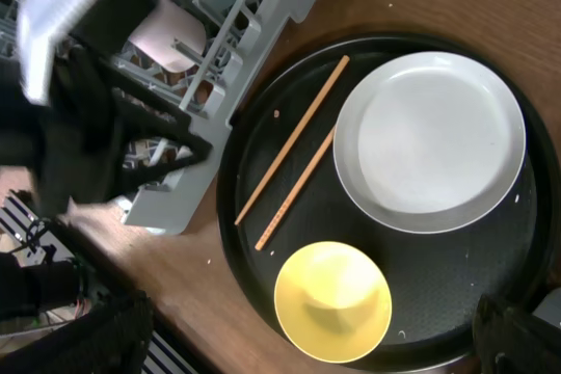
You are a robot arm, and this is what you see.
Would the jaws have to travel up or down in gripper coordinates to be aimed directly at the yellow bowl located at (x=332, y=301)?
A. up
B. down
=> B
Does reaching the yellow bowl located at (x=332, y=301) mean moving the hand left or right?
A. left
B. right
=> B
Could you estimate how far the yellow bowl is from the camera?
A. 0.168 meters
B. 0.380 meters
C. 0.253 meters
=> B
